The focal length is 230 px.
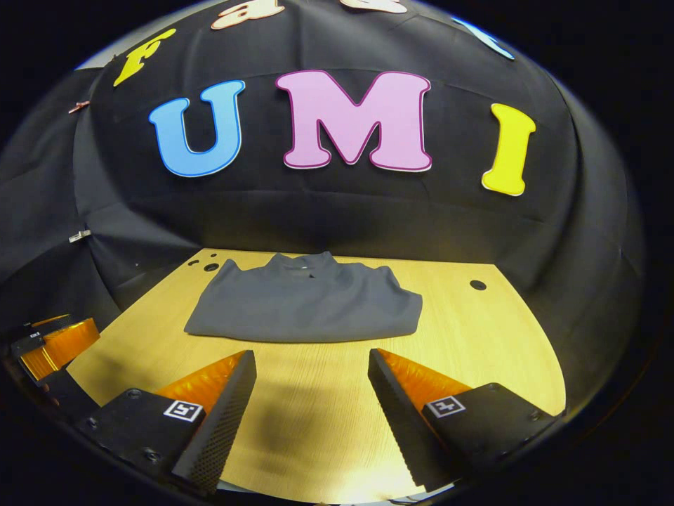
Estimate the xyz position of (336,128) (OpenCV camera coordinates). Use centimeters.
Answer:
(1.0, -32.8, 45.5)

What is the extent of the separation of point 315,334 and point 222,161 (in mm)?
534

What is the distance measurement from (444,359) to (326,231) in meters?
0.500

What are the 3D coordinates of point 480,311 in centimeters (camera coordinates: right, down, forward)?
(37.9, 16.5, 48.2)

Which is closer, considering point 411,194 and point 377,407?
point 377,407

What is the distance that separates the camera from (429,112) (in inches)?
16.23

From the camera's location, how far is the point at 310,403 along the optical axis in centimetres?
27.5

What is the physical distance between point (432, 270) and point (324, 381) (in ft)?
1.683

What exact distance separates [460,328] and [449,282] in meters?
0.207

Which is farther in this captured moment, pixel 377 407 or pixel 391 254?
pixel 391 254

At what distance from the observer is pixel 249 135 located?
1.512 feet

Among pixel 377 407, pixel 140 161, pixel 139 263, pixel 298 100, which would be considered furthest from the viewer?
pixel 139 263

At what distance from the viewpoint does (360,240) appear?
2.269ft

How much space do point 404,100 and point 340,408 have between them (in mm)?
701

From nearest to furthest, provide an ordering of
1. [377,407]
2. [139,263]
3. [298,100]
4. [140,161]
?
[377,407], [298,100], [140,161], [139,263]

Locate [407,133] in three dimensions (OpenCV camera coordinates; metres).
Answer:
(0.180, -0.323, 0.453)

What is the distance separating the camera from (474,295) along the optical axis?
547 mm

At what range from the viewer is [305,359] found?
364 millimetres

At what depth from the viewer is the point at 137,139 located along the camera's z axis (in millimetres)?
409

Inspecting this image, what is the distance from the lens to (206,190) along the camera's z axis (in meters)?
0.573

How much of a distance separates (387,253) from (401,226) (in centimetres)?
12.2

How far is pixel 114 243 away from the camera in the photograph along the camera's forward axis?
1.985ft

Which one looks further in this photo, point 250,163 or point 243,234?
point 243,234
